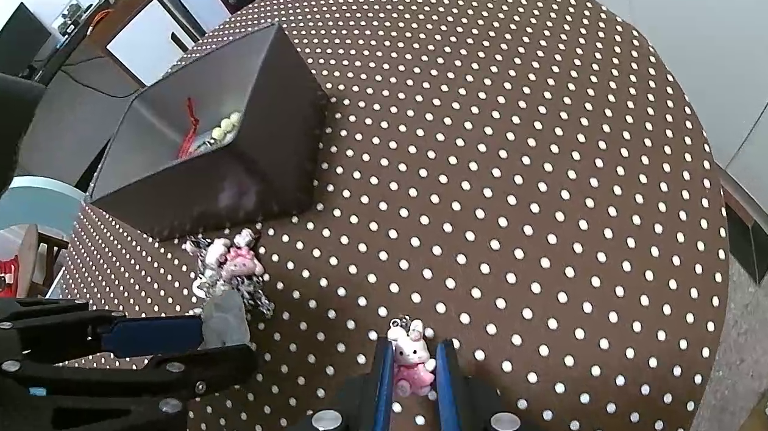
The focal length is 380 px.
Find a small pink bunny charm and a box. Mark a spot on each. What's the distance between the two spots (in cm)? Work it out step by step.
Small pink bunny charm: at (414, 366), depth ≈ 13.8 cm
Box: at (262, 174), depth ≈ 17.6 cm
Gap across the image ≈ 11.2 cm
Depth gap = 17.6 − 13.8 = 3.8 cm
Straight-line distance = √(gap across the image² + depth gap²) = √(11.2² + 3.8²) = 11.8 cm
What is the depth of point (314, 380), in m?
0.179
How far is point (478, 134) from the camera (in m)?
0.208
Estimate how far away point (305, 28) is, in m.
0.308
